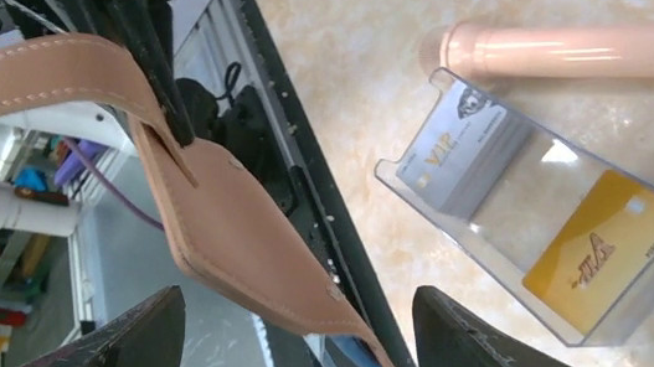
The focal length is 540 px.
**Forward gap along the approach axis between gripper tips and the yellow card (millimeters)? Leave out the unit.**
111

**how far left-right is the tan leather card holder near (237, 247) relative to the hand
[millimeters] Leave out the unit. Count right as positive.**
-15

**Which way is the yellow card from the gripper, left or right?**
right

